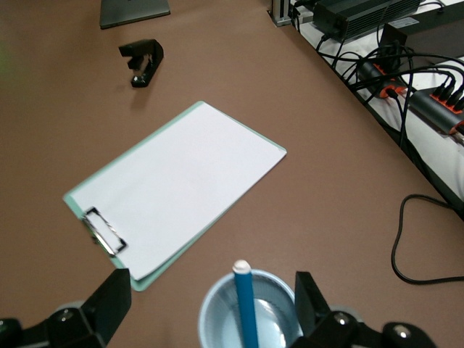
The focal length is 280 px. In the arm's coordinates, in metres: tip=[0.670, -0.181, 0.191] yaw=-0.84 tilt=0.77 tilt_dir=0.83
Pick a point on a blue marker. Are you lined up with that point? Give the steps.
Blue marker: at (246, 305)
Going straight down, the gripper lands at: (239, 324)
Offset right in the image ≈ 0.012 m
Offset up in the image ≈ 0.004 m
Image right, in the arm's axes = (cos(yaw), sin(yaw)) = (cos(-0.84), sin(-0.84)) = (0.667, -0.745)
Image up, in the arm's axes = (-sin(yaw), cos(yaw)) = (0.745, 0.667)
Move = offset right · image right + offset up · image up = 0.012 · (0.667, -0.745) + 0.004 · (0.745, 0.667) = (0.011, -0.006) m
Target = tip + move = (0.670, -0.181) + (0.011, -0.006) = (0.681, -0.187) m
Length of the move = √(0.011² + (-0.006)²) = 0.013 m
Lined up (within 0.02 m)? 0.013 < 0.02, so yes
